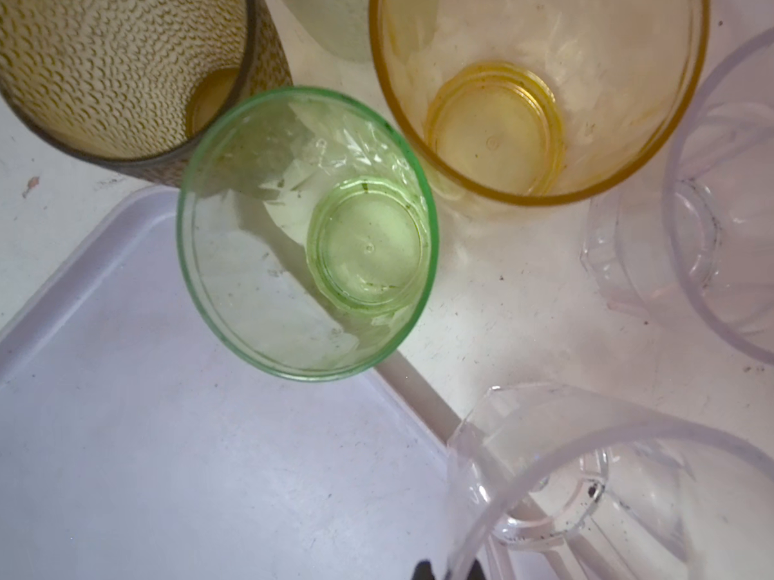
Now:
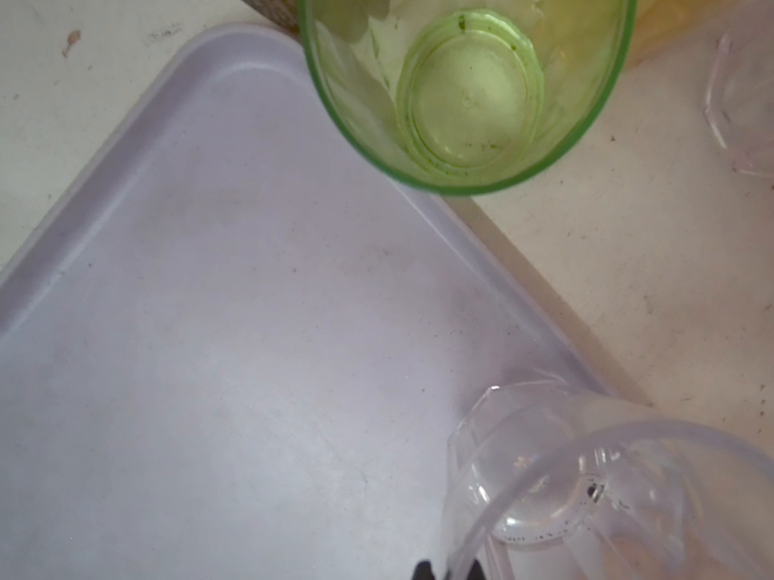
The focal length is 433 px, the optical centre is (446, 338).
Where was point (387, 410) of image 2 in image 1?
[296, 511]
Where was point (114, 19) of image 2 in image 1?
[69, 170]
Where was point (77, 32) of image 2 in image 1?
[36, 178]
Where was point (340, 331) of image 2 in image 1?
[256, 439]
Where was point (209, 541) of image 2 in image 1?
out of view
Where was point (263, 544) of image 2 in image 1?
out of view
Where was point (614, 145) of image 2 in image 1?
[503, 284]
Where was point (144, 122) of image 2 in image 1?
[88, 256]
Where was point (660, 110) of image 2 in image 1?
[542, 256]
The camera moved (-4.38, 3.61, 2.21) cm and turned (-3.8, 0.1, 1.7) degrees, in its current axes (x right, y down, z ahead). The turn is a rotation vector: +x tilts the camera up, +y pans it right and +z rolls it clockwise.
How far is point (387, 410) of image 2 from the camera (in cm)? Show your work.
Match in image 1: (296, 511)
Lens distortion: small, but non-square pixels can throw off triangulation
Depth by eye ≈ 18.9 cm
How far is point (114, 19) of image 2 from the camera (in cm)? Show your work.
Match in image 1: (69, 170)
Lens distortion: small, but non-square pixels can throw off triangulation
Depth by eye ≈ 16.4 cm
